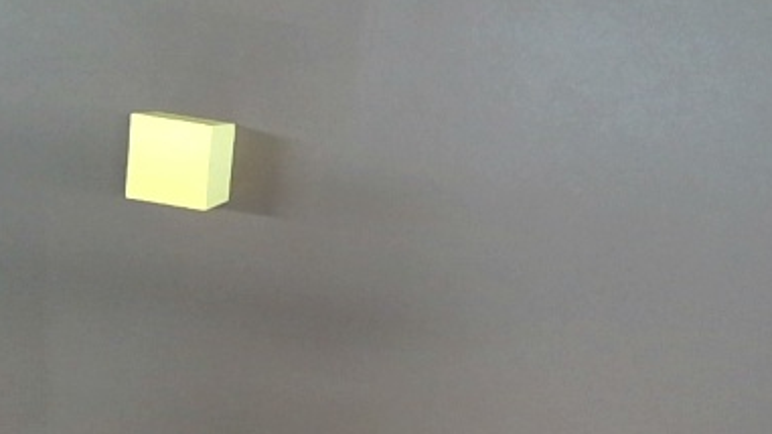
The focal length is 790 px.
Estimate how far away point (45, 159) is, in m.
0.63
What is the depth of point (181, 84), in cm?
61.3
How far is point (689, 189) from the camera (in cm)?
61.8
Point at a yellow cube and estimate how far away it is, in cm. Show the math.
Location: (179, 157)
Endpoints: (129, 157), (232, 166)
Apparent size = √((232 − 129)² + (166 − 157)²) = 103 px
True size ≈ 7.6 cm
Distance from the camera = focal length × true size / apparent size = 790 × 7.6 / 103 = 58.3 cm
